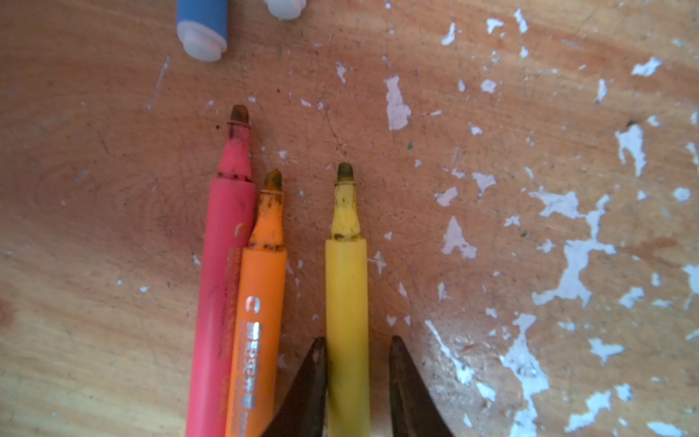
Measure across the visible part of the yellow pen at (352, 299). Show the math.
Real span: about 1.4 cm
Endpoints: (326, 300), (367, 299)
Span in pixels = sqrt((367 - 326)^2 + (300 - 299)^2) = 41 px
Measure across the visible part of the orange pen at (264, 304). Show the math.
Real span: about 1.5 cm
Endpoints: (237, 302), (282, 306)
Span in pixels = sqrt((282 - 237)^2 + (306 - 302)^2) = 45 px
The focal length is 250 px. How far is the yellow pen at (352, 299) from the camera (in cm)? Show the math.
Distance from the camera = focal length * real span / span in pixels = 250 * 1.4 / 41 = 8.5 cm
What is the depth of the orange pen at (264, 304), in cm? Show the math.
Distance from the camera = focal length * real span / span in pixels = 250 * 1.5 / 45 = 8.3 cm
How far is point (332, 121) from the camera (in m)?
0.10
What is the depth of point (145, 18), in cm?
9.5
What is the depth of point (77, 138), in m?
0.10
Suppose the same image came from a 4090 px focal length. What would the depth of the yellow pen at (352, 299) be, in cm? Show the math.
Distance from the camera = focal length * real span / span in pixels = 4090 * 1.4 / 41 = 139.7 cm
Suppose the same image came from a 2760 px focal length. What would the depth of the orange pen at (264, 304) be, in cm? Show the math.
Distance from the camera = focal length * real span / span in pixels = 2760 * 1.5 / 45 = 92.0 cm
